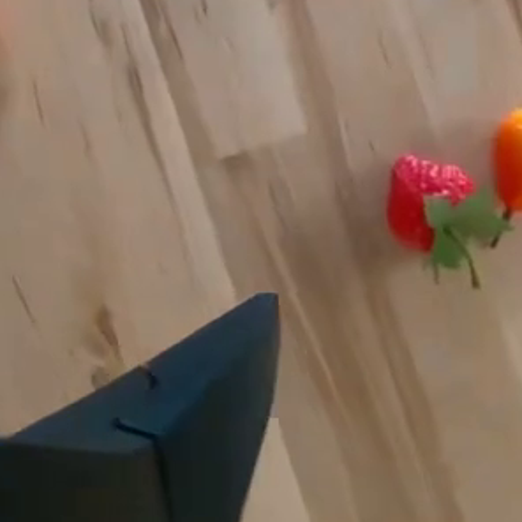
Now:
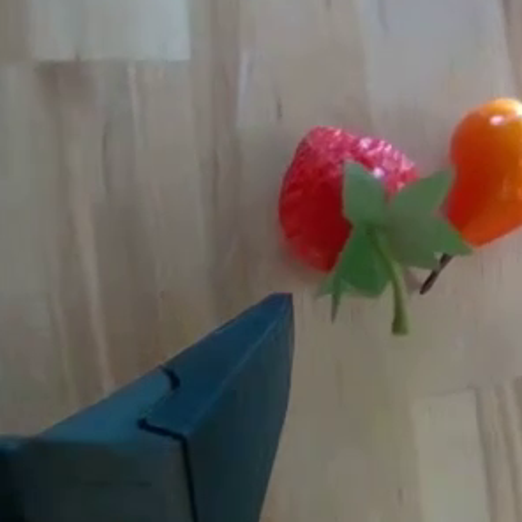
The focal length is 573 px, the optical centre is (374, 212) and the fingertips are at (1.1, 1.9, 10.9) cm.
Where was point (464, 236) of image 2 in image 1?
[513, 208]
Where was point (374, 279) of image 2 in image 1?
[455, 259]
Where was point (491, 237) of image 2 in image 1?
out of view
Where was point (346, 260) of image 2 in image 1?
[437, 252]
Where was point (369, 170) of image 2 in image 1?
[439, 192]
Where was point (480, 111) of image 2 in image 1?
[508, 121]
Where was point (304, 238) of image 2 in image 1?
[407, 237]
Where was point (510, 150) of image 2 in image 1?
out of view
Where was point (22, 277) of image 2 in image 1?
[252, 293]
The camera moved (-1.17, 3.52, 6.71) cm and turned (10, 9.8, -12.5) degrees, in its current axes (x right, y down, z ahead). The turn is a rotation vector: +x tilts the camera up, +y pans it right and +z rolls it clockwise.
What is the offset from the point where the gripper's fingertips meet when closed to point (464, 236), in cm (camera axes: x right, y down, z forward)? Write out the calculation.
Same point in image 1: (513, 208)
Lens distortion: small
Corrected for the turn = (513, 208) rotated by (-10, -9.8, 12.5) degrees = (401, 327)
Disparity in y = 327 - 236 = 91 px
Pixels from centre = 327 - 212 = 115 px
Depth = (focal length × move down - pixels from centre × move ahead) / disparity = (573 × 3.52 - 115 × 6.71) / 91 = (2016.96 - 771.65) / 91 = 1245.31 / 91 = 13.7 cm
Right of the camera = (x - centre x) × depth / focal length = (464 - 374) × 13.7 / 573 = 2.2 cm
Down from the camera = (y - centre y) × depth / focal length = (236 - 212) × 13.7 / 573 = 0.6 cm
From the fingertips = (right, down, depth) - fingertips = (2.2, 0.6, 13.7) - (1.1, 1.9, 10.9) = (1.1, -1.3, 2.8) cm
Is that point where the fingertips would close? no
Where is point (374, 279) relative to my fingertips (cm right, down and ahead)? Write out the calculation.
Same point in image 1: (455, 259)
Lens distortion: small
Corrected for the turn = (455, 259) rotated by (-10, -9.8, 12.5) degrees = (335, 367)
Disparity in y = 367 - 279 = 88 px
Pixels from centre = 367 - 212 = 155 px
Depth = (focal length × move down - pixels from centre × move ahead) / disparity = (573 × 3.52 - 155 × 6.71) / 88 = (2016.96 - 1040.05) / 88 = 976.91 / 88 = 11.1 cm
Right of the camera = (x - centre x) × depth / focal length = (374 - 374) × 11.1 / 573 = 0.0 cm
Down from the camera = (y - centre y) × depth / focal length = (279 - 212) × 11.1 / 573 = 1.3 cm
From the fingertips = (right, down, depth) - fingertips = (0.0, 1.3, 11.1) - (1.1, 1.9, 10.9) = (-1.1, -0.6, 0.2) cm
Is that point where the fingertips would close? yes
